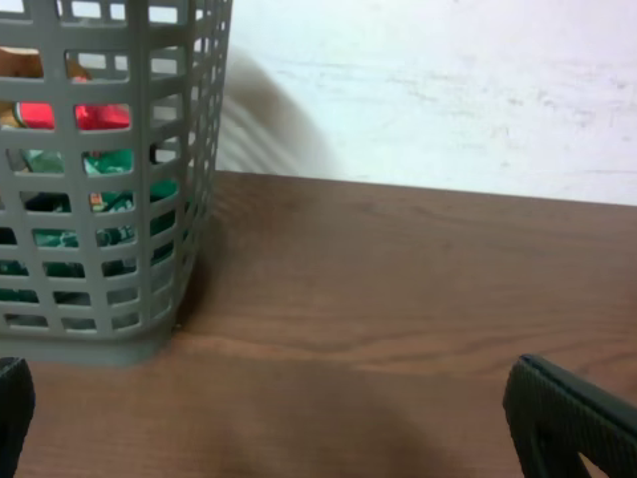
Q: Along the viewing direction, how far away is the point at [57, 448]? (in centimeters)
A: 7.6 cm
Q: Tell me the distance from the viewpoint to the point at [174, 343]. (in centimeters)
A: 32.5 cm
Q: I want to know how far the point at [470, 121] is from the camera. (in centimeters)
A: 59.3 cm
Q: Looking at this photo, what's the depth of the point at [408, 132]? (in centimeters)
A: 59.8 cm
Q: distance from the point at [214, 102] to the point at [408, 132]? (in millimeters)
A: 344 mm
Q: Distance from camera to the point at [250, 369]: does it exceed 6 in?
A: yep
